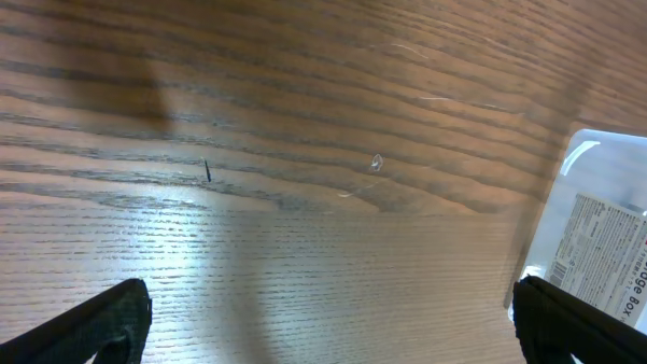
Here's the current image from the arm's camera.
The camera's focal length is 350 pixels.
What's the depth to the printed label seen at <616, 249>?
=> Maybe 20.9 cm.
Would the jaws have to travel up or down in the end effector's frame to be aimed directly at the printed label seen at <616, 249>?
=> The gripper should go down.
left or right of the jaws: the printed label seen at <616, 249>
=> Pretty sure it's right.
